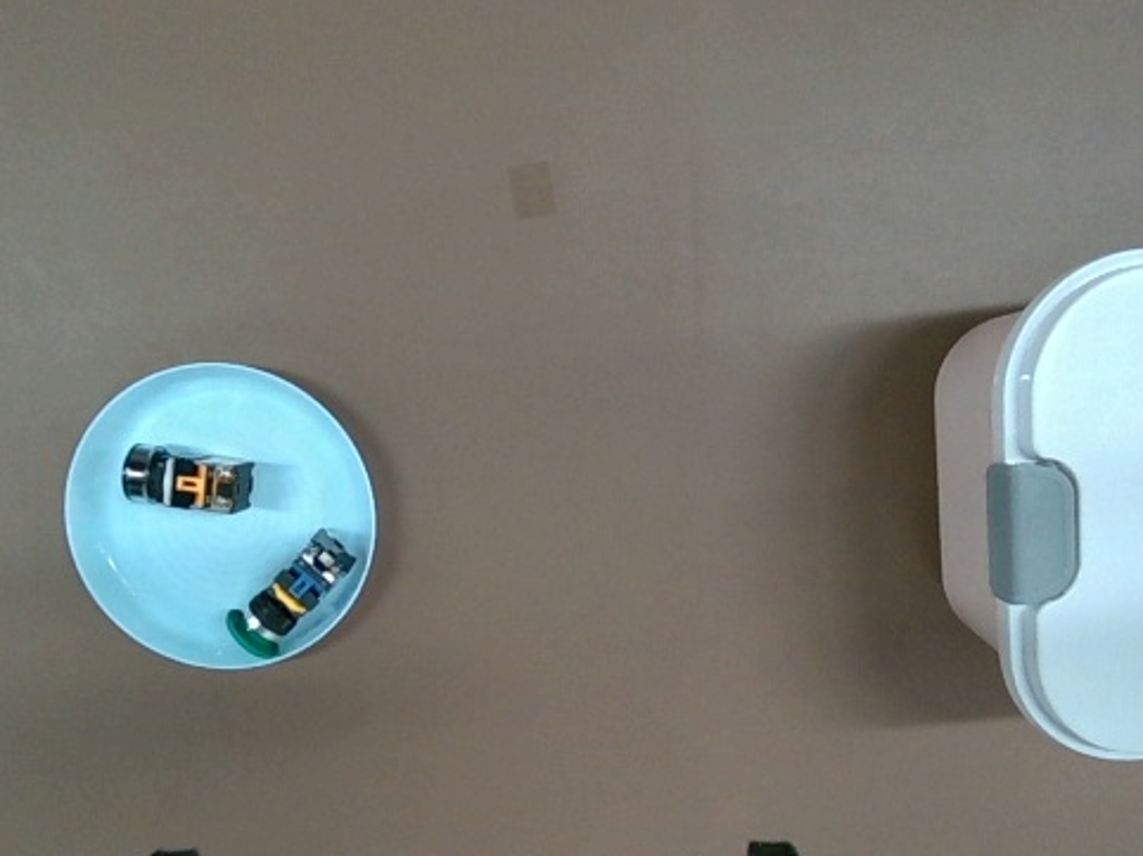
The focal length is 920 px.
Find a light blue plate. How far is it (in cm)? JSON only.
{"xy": [164, 570], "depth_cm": 56.8}
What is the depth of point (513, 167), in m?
0.53
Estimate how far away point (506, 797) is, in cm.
59.4
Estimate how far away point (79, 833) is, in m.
0.60
